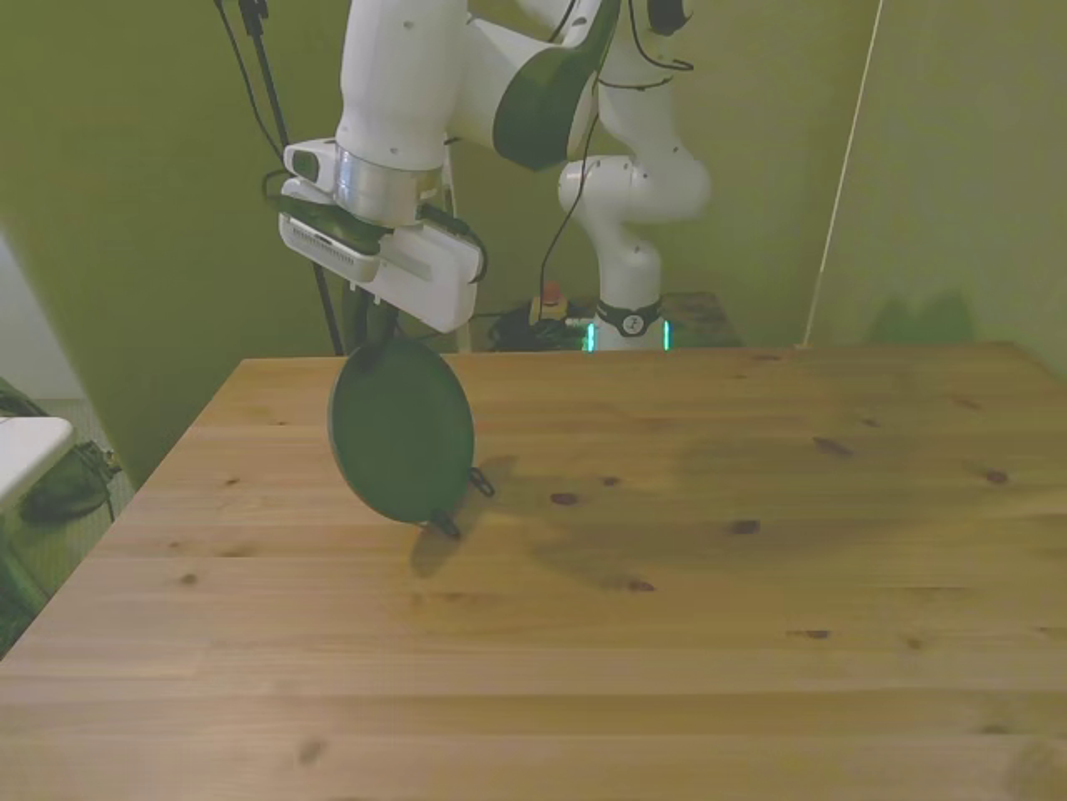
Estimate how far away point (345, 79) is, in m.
0.469
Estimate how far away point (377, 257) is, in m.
0.560
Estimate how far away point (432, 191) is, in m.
0.531
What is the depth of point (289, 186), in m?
0.563
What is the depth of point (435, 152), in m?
0.511
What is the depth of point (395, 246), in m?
0.548
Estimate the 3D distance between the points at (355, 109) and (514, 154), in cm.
13.2
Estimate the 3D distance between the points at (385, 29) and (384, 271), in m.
0.189
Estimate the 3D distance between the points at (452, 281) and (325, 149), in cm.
14.6
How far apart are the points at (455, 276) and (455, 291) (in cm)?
1.3
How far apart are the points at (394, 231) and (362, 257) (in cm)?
4.8
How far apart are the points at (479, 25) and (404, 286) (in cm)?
21.7
